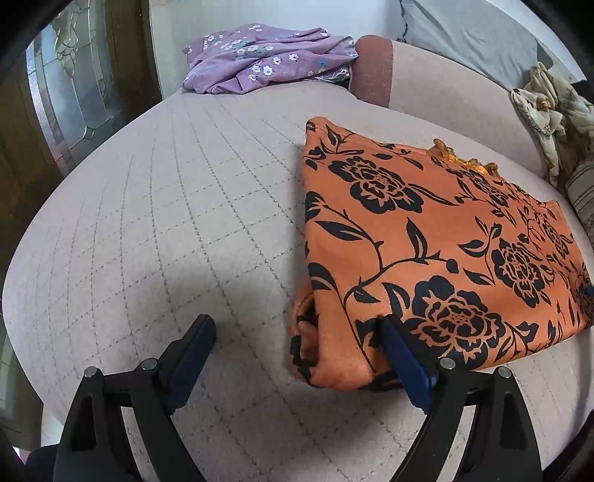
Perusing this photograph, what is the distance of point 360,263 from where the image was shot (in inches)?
4.82

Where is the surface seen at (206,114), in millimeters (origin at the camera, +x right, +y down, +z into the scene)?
(-160, -250, 334)

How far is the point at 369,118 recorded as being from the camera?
34.9 cm

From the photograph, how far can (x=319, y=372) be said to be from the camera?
8.3 cm

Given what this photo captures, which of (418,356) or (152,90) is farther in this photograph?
(152,90)

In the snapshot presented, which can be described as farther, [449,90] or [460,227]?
[449,90]

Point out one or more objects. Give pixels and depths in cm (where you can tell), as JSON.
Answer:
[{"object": "sofa backrest", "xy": [438, 81], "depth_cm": 36.4}, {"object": "glass-panelled wooden door", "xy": [70, 85]}, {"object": "purple flowered garment", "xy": [267, 59], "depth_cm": 39.1}, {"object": "grey cushion", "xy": [472, 37]}, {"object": "pale quilted sofa seat", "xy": [167, 222], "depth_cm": 16.5}]

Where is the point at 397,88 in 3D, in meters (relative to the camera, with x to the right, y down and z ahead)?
(0.254, -0.409, 0.415)

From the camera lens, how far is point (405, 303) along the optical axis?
118 millimetres

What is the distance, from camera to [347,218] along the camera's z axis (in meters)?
0.142

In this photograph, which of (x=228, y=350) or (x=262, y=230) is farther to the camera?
(x=262, y=230)

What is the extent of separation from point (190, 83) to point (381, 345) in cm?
62.9

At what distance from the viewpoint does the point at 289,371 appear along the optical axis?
106 mm

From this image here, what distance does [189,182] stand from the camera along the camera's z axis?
0.656 ft

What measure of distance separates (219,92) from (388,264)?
20.51 inches

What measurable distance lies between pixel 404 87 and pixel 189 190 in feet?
1.822

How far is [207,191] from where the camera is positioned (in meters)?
0.190

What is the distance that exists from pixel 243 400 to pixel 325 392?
0.042 meters
